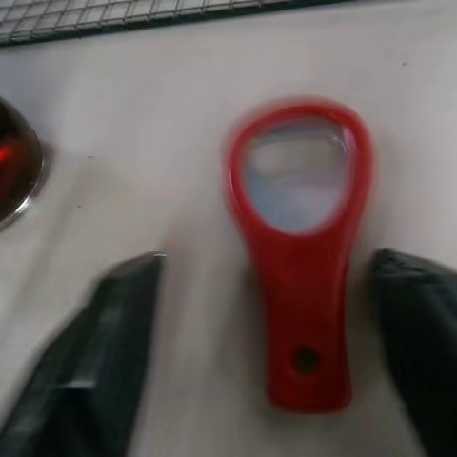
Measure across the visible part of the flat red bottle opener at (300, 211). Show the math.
Real size: about 8.7 cm
Edges: (300, 101), (300, 411)
Size in pixels = 411 - 101 = 310 px
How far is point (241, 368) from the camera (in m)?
0.097
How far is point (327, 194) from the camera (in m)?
0.108
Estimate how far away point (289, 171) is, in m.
0.113
